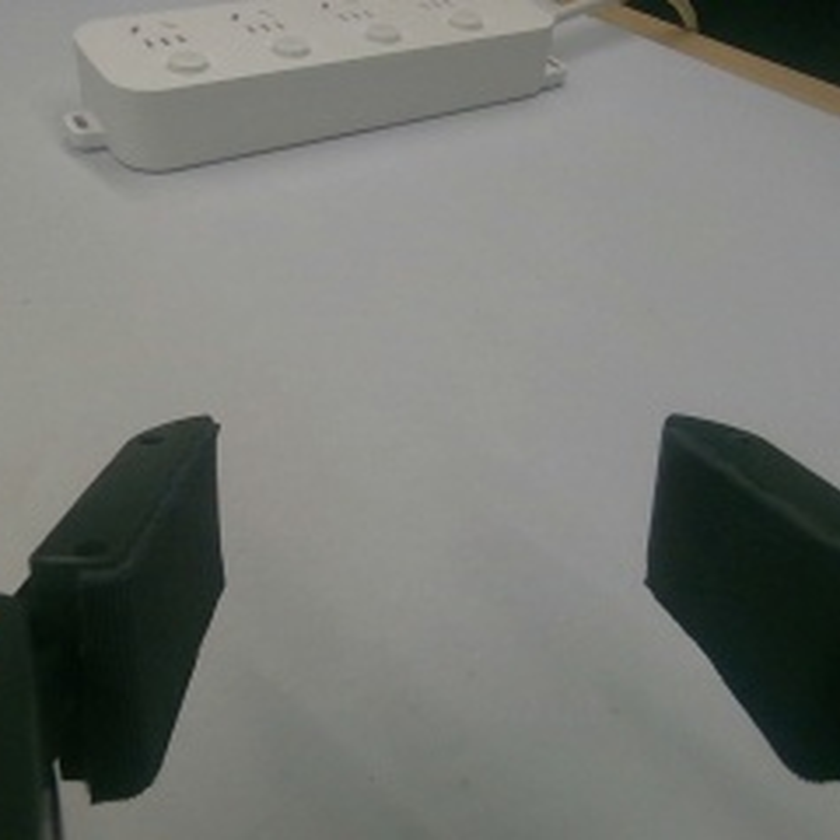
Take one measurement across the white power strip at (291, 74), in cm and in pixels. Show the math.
Physical span ≈ 20.1 cm
Opposite edges: (84, 101), (549, 41)
Apparent span = √((549 − 84)² + (101 − 41)²) = 469 px
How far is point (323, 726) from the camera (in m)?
0.15
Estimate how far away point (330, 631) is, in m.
0.16
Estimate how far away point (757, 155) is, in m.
0.33
